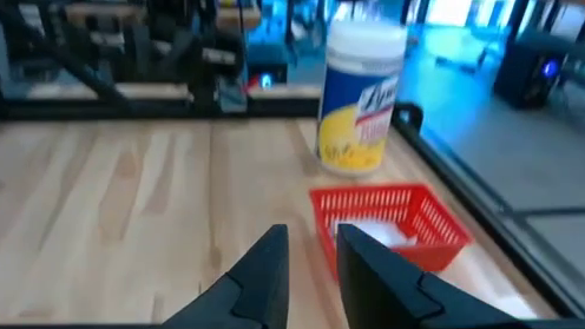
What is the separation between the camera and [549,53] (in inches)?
122.45

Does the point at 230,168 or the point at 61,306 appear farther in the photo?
the point at 230,168

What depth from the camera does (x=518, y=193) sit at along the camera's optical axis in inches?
83.85

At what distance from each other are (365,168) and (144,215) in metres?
0.32

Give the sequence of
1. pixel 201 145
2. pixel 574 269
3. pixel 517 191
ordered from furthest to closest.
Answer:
pixel 517 191, pixel 574 269, pixel 201 145

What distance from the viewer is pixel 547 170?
7.807 ft

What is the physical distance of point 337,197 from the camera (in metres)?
0.46

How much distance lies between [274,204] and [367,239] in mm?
425

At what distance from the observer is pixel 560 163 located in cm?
246.8

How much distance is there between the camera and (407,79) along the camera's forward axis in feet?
12.37

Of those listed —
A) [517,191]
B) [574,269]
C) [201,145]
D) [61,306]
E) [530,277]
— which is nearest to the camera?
[61,306]

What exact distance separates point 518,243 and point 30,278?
0.54 meters

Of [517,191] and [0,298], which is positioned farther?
[517,191]

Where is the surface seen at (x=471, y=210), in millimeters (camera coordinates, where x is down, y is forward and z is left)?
(63, 528, -244)

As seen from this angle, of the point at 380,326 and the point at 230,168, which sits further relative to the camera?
the point at 230,168

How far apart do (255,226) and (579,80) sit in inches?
144.69

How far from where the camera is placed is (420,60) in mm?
4392

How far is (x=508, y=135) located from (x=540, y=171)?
1.666ft

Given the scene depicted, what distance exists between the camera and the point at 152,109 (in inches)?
27.85

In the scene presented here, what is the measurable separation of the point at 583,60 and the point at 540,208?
1.80m

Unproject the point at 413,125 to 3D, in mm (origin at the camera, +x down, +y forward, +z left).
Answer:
(-76, 763, -237)

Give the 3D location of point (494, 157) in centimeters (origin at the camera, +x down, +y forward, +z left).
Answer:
(-4.4, 248.7, -129.6)

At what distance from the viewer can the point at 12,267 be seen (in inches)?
15.35
